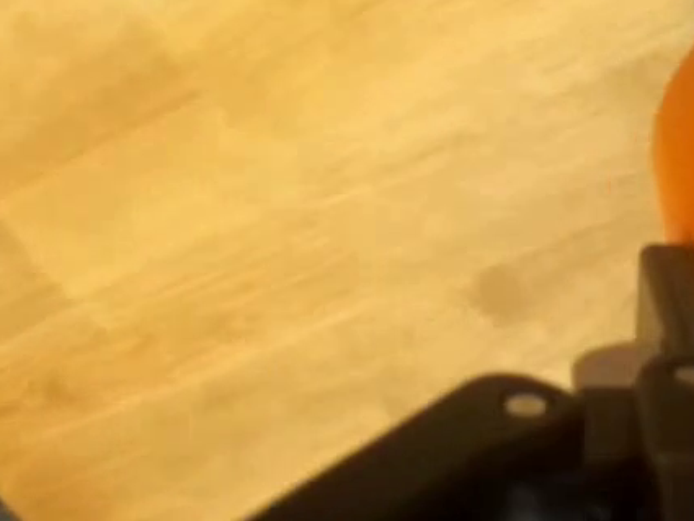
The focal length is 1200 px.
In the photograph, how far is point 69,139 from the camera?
64.6 cm

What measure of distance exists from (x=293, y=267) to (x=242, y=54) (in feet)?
0.420

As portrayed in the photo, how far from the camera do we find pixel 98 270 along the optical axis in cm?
69.3

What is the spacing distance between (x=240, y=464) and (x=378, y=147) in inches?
9.89

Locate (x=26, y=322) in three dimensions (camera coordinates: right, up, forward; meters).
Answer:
(-0.184, -0.035, 0.727)

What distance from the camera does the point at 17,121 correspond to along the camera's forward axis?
64.7 cm

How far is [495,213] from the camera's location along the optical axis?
0.614 metres

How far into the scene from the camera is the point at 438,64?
1.880ft

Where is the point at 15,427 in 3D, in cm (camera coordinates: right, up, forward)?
(-20.3, -10.2, 78.1)

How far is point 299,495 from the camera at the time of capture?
10.9 centimetres

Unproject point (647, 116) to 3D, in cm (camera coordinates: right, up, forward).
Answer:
(14.5, 6.9, 56.3)

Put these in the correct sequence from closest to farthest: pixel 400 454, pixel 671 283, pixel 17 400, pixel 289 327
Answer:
pixel 400 454 < pixel 671 283 < pixel 289 327 < pixel 17 400

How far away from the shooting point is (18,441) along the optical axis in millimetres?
788

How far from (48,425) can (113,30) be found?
284 millimetres

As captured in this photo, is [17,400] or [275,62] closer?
[275,62]

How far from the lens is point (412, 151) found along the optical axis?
0.604 m

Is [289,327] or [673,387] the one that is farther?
[289,327]

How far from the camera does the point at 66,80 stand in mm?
625

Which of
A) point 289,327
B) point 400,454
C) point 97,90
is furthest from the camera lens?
point 289,327

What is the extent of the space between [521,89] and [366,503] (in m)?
0.482

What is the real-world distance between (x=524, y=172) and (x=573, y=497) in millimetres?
485

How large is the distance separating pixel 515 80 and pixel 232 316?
0.224 metres

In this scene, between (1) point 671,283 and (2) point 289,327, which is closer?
(1) point 671,283
